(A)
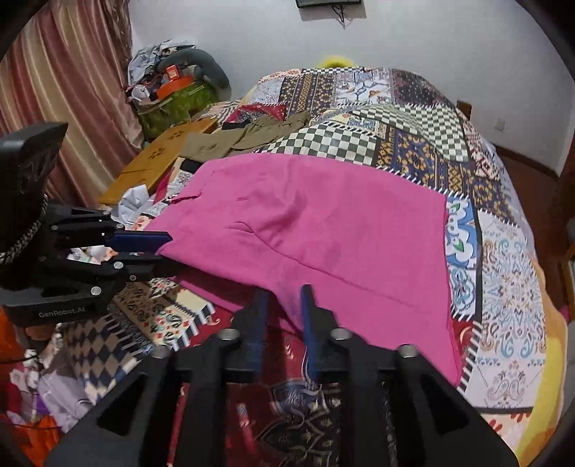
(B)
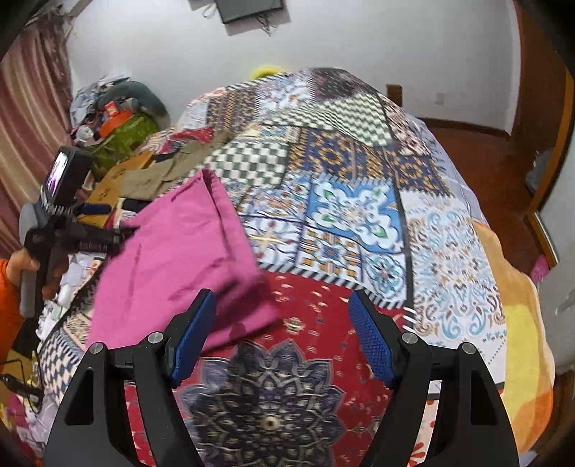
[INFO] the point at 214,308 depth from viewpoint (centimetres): 11.0
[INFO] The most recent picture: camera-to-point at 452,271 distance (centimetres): 18.3
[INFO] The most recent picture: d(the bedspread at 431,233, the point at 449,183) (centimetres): 15.8
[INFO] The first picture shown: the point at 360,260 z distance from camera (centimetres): 17.6
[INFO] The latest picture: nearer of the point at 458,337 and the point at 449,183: point at 458,337
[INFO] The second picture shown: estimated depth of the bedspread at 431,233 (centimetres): 22.7
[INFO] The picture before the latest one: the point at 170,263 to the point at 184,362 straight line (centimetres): 10.7
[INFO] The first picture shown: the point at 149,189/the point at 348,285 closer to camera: point at 348,285
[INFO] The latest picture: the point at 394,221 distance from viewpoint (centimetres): 26.0
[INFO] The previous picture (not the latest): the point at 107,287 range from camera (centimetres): 10.4
